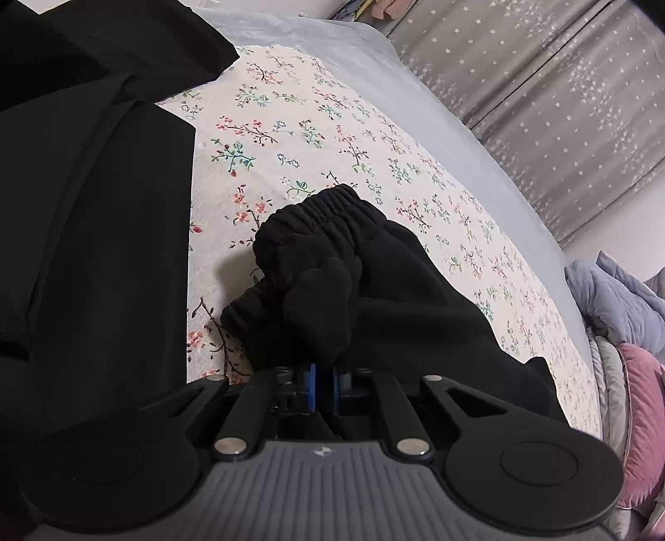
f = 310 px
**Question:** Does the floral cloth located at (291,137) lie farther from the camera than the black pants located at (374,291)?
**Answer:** Yes.

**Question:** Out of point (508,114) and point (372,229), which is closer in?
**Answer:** Point (372,229).

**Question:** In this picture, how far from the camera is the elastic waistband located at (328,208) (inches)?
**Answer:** 7.0 inches.

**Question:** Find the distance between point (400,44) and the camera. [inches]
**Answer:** 63.5 inches.

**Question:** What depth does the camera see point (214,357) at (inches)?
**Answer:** 5.9 inches.

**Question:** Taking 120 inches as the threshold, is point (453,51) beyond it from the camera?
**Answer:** No.

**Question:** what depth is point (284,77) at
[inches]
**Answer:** 13.6 inches.

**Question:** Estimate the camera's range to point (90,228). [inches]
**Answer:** 4.6 inches.

